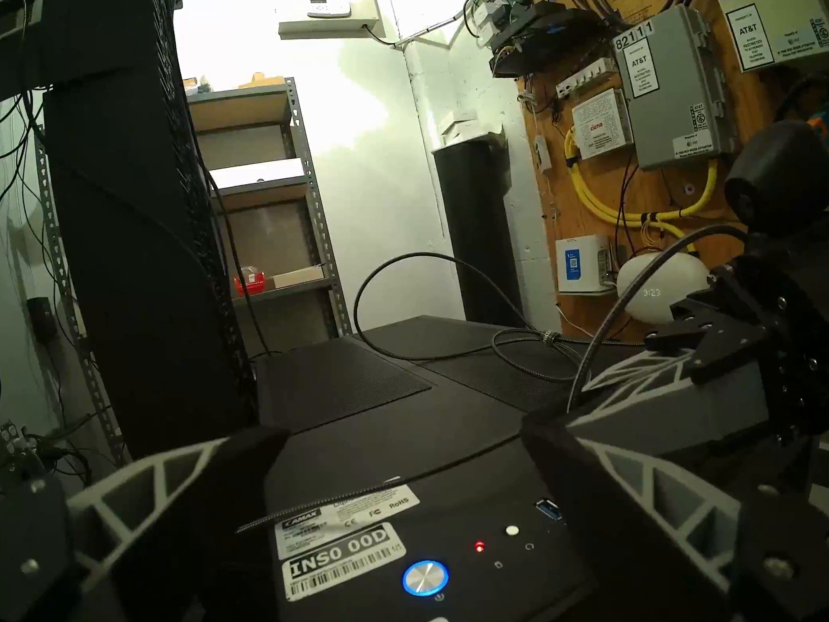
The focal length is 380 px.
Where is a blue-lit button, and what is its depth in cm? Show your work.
Location: (425, 577)
Edges: (402, 578), (449, 578)
Apparent span = 449 − 402 = 47 px
True span ≈ 1.8 cm
Distance from the camera = focal length × true span ÷ apparent span = 380 × 1.8 ÷ 47 = 14.6 cm
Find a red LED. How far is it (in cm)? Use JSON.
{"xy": [479, 547], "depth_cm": 14.8}
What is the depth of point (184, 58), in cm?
141.4
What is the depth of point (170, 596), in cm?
6.6
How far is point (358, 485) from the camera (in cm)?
21.3
